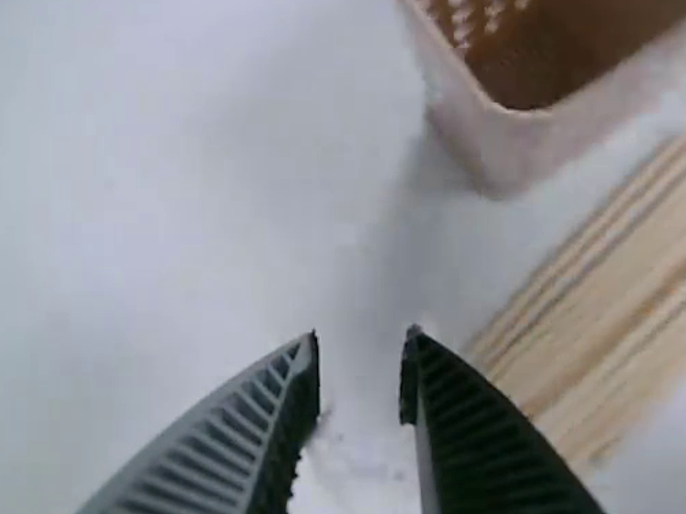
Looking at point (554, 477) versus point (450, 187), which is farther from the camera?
point (450, 187)

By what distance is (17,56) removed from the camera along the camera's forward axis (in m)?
0.338

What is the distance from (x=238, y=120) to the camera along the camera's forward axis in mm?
317

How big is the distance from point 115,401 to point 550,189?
24.6 cm

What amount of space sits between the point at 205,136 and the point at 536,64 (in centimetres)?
16.8

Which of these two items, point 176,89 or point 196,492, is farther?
point 176,89

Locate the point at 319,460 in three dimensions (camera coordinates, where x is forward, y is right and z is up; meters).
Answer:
(0.309, -0.012, -0.100)

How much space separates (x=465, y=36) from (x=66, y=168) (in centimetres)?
21.9

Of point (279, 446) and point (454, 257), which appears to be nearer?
point (279, 446)

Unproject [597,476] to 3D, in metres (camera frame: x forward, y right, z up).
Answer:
(0.287, 0.116, -0.100)

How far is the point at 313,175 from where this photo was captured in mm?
310

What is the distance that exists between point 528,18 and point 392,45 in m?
0.064

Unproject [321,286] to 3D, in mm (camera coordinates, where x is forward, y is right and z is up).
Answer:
(309, -11, -15)

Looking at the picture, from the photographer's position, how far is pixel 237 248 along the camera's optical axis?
1.042 ft

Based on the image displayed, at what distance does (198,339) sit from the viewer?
1.060 feet

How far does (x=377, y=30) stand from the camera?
304mm

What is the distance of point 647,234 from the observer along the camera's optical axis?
280 millimetres

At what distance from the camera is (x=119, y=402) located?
1.090 ft

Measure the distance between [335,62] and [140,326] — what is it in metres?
0.170

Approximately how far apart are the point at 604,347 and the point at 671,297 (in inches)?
1.45

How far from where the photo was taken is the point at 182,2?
1.055 ft
